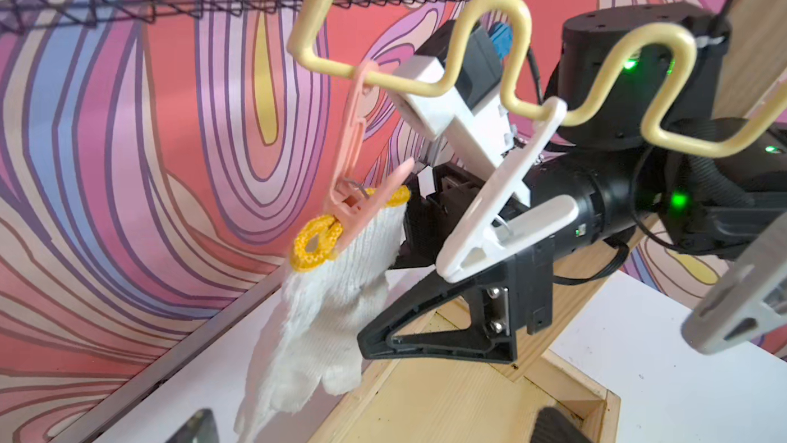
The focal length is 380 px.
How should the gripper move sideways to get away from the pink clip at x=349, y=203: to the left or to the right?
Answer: Right.
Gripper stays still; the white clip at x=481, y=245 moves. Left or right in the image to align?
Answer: Left.
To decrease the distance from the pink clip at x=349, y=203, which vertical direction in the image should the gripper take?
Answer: Up.
